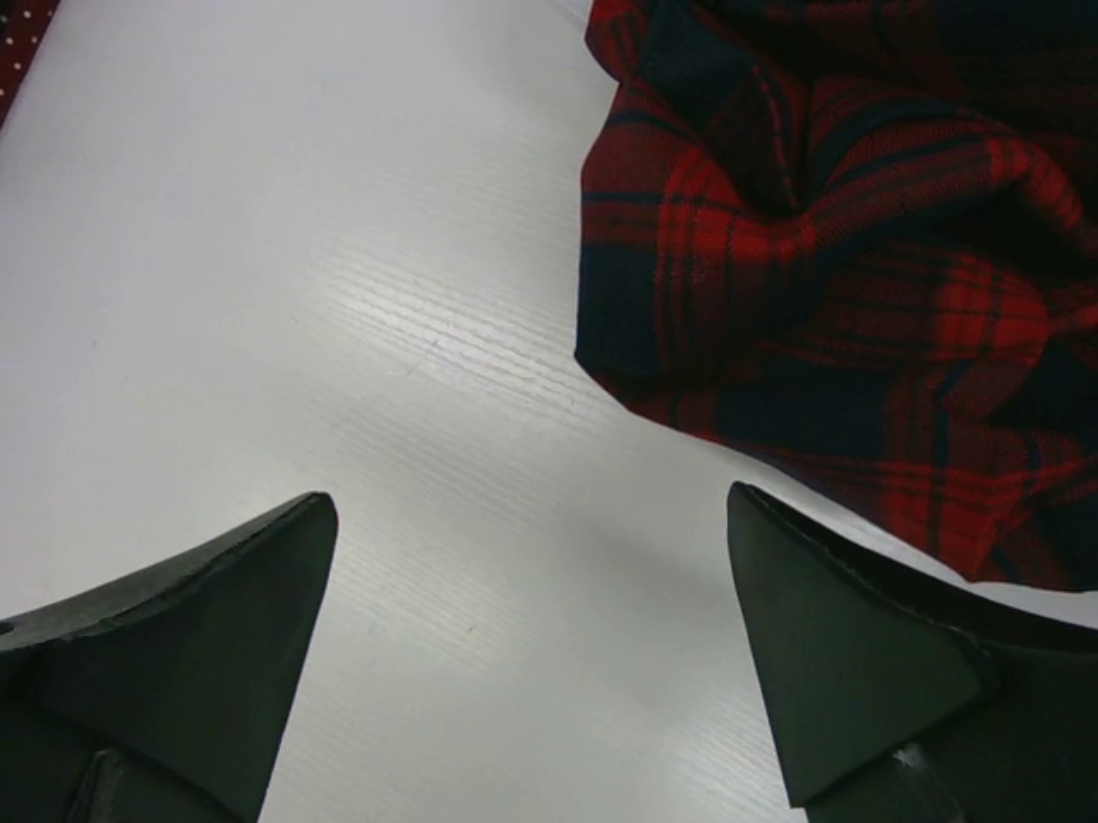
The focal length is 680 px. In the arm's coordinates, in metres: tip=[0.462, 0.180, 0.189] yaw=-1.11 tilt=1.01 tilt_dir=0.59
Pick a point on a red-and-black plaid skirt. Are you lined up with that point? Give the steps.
Red-and-black plaid skirt: at (824, 258)
Spot straight below the gripper: (612, 500)
Gap right in the picture ≈ 0.065 m
Gap up in the picture ≈ 0.053 m
Picture right, in the arm's axes = (cos(yaw), sin(yaw)) = (cos(-1.11), sin(-1.11)) = (0.445, -0.896)
Picture up, in the arm's axes = (-sin(yaw), cos(yaw)) = (0.896, 0.445)
Move = gap right * picture right + gap up * picture up = 0.065 * (0.445, -0.896) + 0.053 * (0.896, 0.445) = (0.076, -0.035) m
Target = tip + move = (0.462, 0.180) + (0.076, -0.035) = (0.538, 0.145) m
Length of the move = sqrt(0.076^2 + (-0.035)^2) = 0.084 m
Lined up (within 0.02 m)? 0.084 >= 0.02, so no
